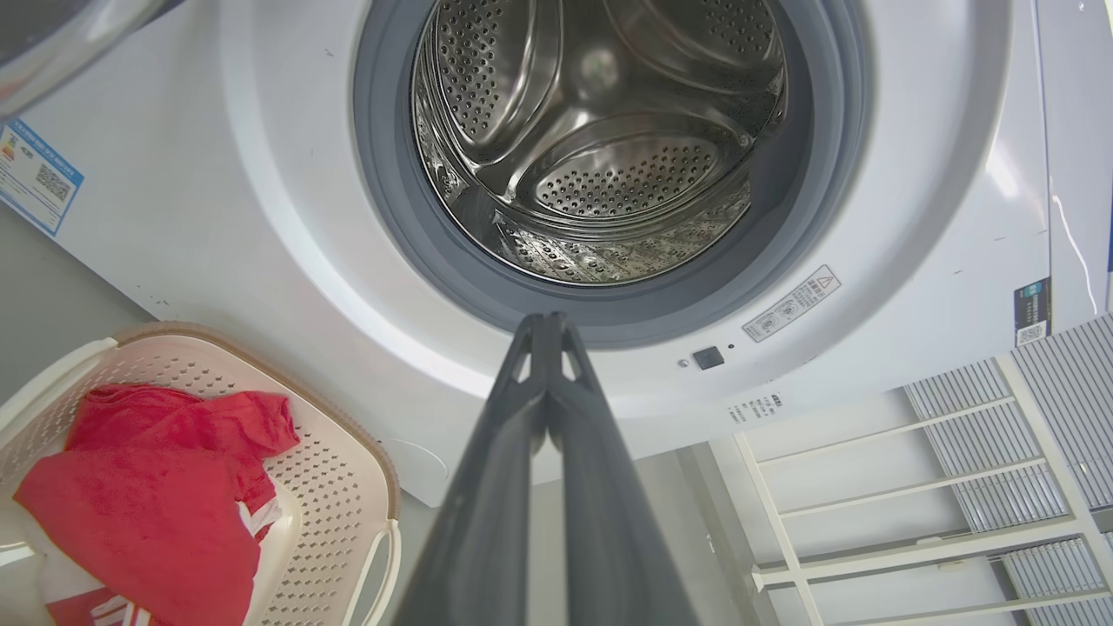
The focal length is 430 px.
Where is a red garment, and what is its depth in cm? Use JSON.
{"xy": [129, 498], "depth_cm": 31.4}
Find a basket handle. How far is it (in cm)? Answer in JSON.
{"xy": [392, 531], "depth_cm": 42.2}
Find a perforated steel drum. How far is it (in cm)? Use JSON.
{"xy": [601, 103], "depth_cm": 63.1}
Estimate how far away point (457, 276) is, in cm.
37.4
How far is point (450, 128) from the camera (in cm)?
67.2
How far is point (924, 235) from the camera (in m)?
0.289
